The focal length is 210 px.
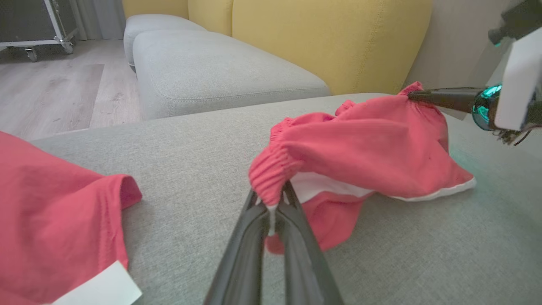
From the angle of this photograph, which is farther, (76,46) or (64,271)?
(76,46)

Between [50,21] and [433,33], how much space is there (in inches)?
100.50

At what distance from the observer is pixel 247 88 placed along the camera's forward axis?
555 millimetres

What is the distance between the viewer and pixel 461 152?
0.337m

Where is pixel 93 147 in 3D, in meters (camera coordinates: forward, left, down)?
(0.229, 0.201, -0.016)

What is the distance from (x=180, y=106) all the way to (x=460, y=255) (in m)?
0.534

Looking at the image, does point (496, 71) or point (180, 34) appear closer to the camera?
point (496, 71)

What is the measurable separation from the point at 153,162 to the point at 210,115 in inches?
5.38

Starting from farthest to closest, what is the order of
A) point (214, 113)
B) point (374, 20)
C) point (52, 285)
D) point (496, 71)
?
1. point (496, 71)
2. point (374, 20)
3. point (214, 113)
4. point (52, 285)

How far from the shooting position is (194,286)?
13.0cm

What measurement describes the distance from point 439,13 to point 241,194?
951mm

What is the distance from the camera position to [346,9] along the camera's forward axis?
0.648 m

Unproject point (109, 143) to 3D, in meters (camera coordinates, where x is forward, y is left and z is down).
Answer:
(0.239, 0.190, -0.021)

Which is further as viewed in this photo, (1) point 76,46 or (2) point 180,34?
(1) point 76,46

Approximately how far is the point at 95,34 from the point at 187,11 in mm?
1332

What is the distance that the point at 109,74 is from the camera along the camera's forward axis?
1480mm

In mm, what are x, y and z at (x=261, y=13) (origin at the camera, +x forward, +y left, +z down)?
(1059, 52, -771)

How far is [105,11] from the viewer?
7.732ft

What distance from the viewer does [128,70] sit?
61.75 inches

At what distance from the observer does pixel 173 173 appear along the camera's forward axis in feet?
0.675

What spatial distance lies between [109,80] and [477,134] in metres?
1.898

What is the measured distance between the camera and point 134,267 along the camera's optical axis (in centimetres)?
13.2

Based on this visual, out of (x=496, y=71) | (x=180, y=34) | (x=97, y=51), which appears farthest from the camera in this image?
(x=97, y=51)
